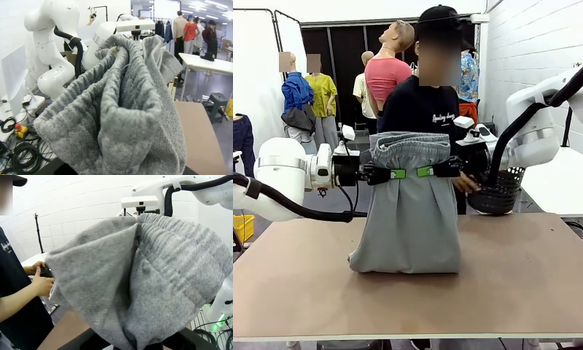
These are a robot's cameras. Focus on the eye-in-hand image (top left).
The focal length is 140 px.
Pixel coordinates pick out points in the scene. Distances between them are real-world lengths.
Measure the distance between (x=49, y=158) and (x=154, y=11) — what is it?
14.234ft

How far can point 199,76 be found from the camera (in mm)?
3044

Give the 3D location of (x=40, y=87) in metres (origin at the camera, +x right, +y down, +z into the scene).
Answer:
(-0.371, -0.004, 0.588)

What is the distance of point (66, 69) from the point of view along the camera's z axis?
0.702 meters

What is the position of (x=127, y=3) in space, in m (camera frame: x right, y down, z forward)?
(0.329, -2.500, 3.459)

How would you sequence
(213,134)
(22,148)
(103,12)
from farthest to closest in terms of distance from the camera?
(103,12)
(22,148)
(213,134)

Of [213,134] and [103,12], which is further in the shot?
[103,12]

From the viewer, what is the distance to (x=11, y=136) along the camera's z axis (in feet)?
2.243

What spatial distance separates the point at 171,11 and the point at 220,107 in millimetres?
3102

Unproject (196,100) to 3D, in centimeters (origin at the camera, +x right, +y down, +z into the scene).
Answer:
(141.0, 22.9, 209.4)

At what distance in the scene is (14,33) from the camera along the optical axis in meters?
2.051

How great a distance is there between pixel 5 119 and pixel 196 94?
9.406ft

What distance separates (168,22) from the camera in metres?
3.356

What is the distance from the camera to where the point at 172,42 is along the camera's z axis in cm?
373.7

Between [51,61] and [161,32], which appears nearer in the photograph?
[51,61]

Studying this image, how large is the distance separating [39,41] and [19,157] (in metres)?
0.662

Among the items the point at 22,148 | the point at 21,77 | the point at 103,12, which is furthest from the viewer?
the point at 103,12

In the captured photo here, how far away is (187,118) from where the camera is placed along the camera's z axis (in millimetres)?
632

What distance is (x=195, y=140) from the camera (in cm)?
49.8

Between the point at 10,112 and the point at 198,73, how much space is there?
3.974 m

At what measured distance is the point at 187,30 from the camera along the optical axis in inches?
116.59

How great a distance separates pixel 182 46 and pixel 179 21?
2.476 ft

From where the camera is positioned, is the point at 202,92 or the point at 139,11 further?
the point at 139,11
